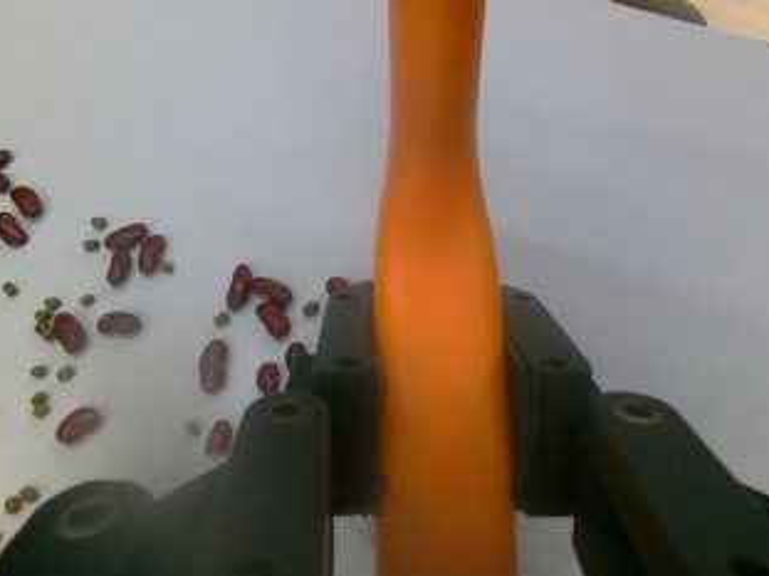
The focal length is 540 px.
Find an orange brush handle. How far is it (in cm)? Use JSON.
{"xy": [443, 512], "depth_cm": 7.5}
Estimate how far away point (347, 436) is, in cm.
7.6
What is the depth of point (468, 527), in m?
0.07
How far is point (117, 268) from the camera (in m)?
0.20
